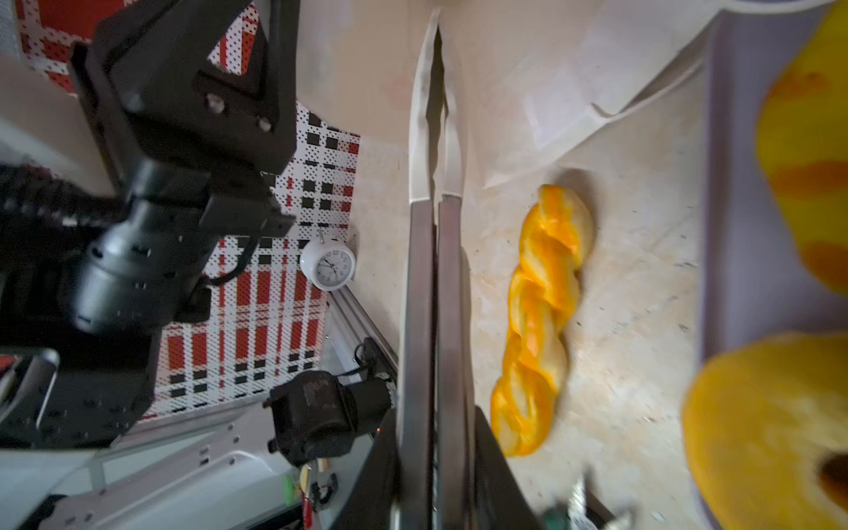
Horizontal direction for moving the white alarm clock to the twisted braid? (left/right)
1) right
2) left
1
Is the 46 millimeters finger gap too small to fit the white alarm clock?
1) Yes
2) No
1
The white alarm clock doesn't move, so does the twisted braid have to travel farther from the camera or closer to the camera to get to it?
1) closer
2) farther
2
